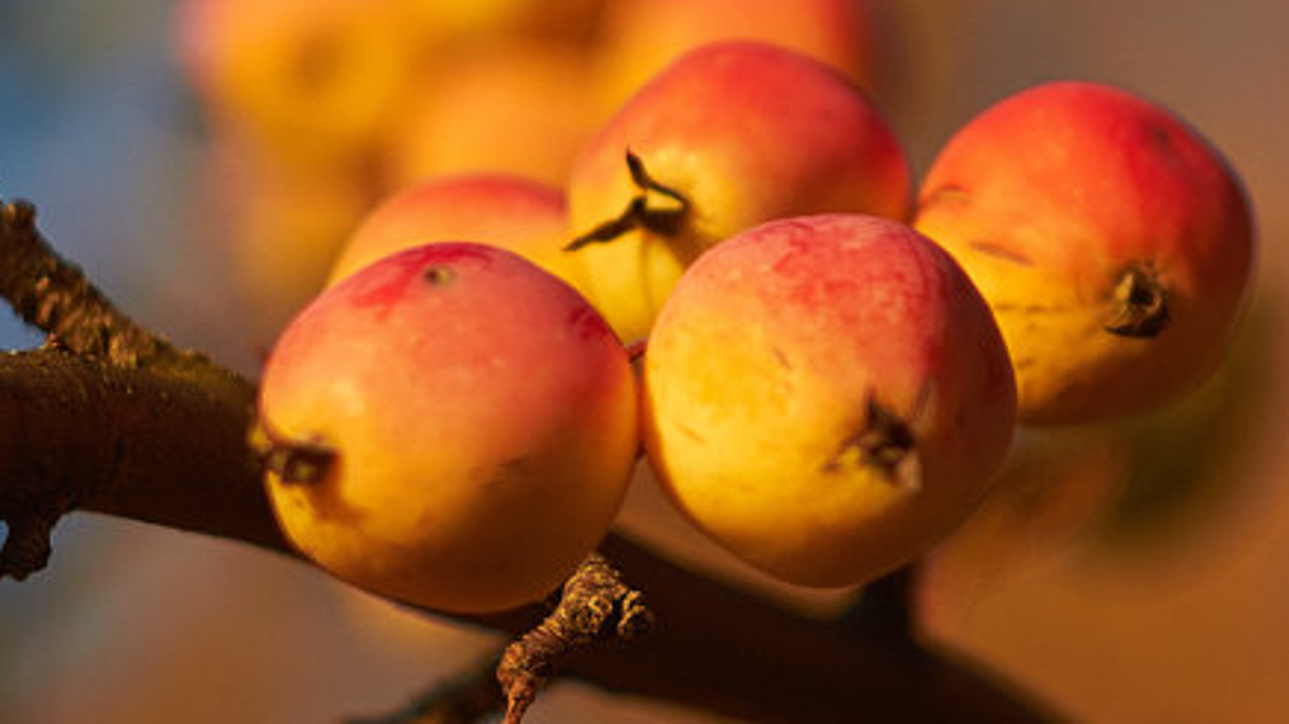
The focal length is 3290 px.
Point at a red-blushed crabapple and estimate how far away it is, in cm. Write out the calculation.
Pixel: (826, 397)
Opposite edges: (666, 489), (985, 302)
Apparent size = sqrt((985 - 666)^2 + (489 - 302)^2) = 370 px
Physical size: about 2.6 cm
Depth = focal length * physical size / apparent size = 3290 * 2.6 / 370 = 23.1 cm
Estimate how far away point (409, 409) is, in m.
0.218
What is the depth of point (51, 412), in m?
0.216
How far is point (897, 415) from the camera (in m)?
0.229
